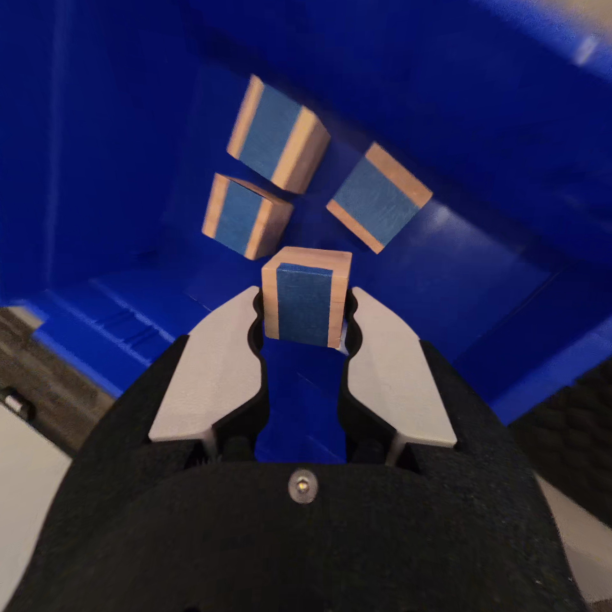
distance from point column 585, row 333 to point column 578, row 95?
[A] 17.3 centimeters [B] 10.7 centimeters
B
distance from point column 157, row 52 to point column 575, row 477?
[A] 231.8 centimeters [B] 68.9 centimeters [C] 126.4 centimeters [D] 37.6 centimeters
D
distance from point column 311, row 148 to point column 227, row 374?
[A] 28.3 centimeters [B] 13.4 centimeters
B
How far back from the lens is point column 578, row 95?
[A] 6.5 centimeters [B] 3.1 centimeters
A
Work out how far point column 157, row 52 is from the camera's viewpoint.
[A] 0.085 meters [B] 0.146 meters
B
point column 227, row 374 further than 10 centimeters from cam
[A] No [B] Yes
A
